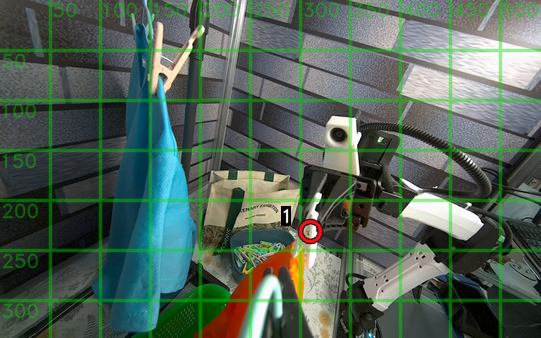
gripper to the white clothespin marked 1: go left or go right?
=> Right.
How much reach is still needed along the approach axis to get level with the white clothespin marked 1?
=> 3.3 inches.
